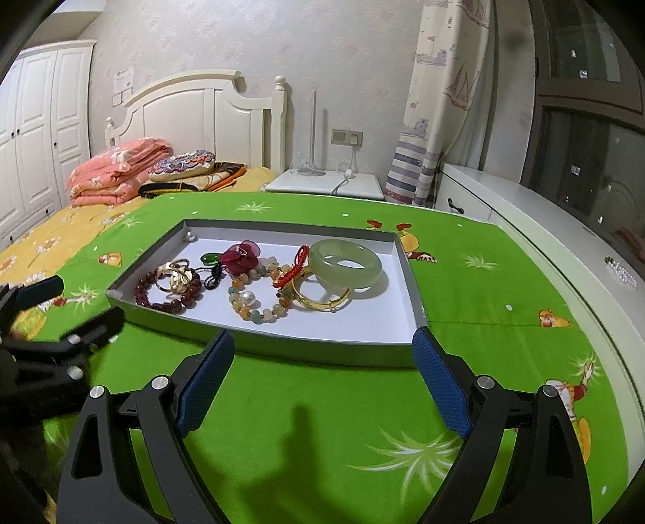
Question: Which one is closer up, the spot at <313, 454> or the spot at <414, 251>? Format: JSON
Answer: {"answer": "spot at <313, 454>"}

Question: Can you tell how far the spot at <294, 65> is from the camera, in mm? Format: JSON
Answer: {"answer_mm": 1048}

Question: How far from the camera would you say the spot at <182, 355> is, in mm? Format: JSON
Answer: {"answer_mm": 173}

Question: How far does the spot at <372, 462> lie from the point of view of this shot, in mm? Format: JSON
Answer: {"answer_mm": 117}

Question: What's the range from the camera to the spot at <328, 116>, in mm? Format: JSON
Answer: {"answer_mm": 1210}

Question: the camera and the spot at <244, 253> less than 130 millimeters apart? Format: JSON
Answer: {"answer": false}

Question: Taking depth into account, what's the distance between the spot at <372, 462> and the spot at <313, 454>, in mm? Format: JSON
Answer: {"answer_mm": 38}

